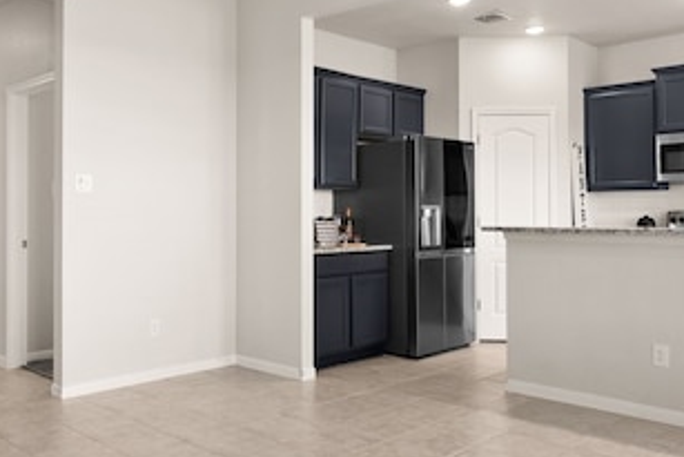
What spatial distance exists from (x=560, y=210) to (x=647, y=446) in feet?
11.2

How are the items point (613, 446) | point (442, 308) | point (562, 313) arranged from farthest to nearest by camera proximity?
point (442, 308) → point (562, 313) → point (613, 446)

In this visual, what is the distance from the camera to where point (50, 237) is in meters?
5.54

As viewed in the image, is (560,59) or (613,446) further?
(560,59)

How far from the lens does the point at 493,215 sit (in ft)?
22.7

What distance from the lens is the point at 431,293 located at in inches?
236

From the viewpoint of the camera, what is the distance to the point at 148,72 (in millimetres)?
4736

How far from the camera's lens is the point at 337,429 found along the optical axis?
12.8 feet

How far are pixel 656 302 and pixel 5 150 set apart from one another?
14.8 ft

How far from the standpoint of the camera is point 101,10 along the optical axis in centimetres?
444

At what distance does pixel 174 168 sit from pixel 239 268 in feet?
3.06

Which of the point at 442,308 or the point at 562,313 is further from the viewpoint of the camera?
the point at 442,308

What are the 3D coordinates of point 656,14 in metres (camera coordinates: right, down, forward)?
(2.52, -1.76, 6.22)

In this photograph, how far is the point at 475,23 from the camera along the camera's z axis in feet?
20.8

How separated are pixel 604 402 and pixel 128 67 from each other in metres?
3.59

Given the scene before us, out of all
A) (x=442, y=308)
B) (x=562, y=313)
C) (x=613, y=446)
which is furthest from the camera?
(x=442, y=308)

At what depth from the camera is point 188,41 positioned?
501cm

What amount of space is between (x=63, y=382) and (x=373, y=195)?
2.96 m

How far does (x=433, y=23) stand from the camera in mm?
6302

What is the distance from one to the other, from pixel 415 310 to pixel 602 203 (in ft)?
7.98

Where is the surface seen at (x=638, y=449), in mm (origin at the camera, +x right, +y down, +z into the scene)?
(1414, 1069, 3783)

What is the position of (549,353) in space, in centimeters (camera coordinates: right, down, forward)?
(125, 77, 470)

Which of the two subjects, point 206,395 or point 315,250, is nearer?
point 206,395
